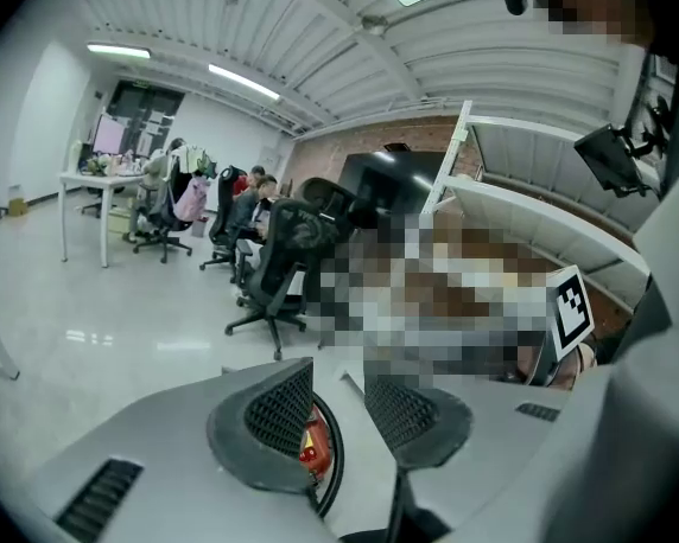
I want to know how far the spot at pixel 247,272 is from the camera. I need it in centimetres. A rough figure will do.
around 114 centimetres
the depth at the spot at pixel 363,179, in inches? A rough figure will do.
around 61 inches
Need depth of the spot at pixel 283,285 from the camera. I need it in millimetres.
around 1030 millimetres
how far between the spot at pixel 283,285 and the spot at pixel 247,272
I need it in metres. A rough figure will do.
around 0.33 metres
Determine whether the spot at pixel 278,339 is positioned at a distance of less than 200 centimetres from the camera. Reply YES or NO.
YES
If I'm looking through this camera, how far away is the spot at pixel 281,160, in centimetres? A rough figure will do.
around 416 centimetres
